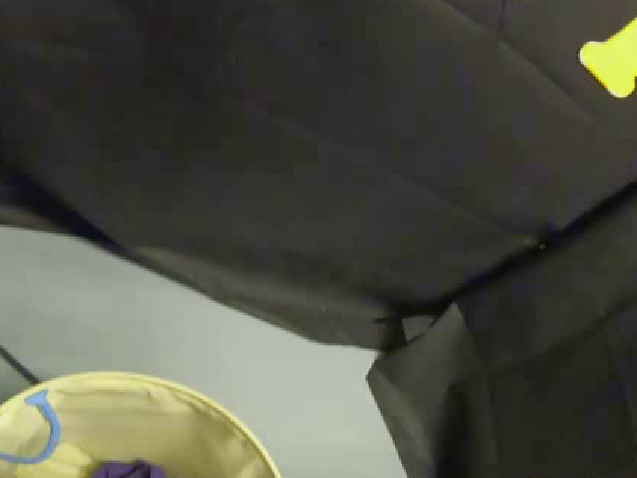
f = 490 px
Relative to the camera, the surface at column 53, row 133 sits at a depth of 0.651 meters.
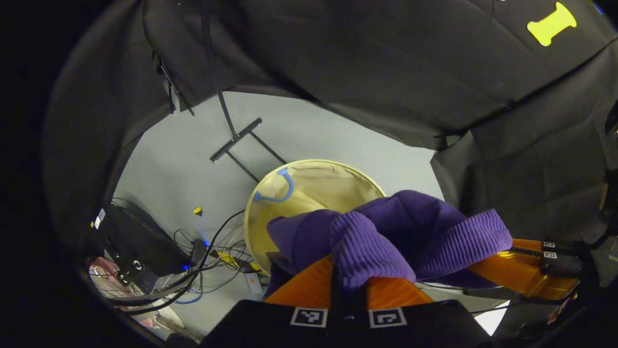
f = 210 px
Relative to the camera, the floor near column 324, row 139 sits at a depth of 0.812 meters.
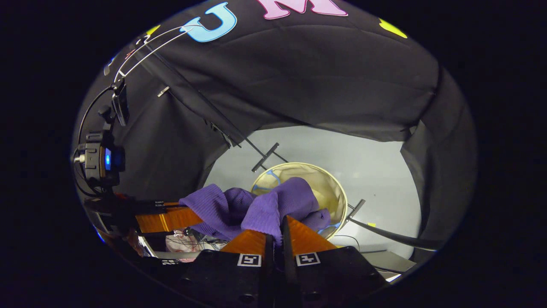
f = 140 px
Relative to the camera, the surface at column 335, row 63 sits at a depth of 0.413 meters.
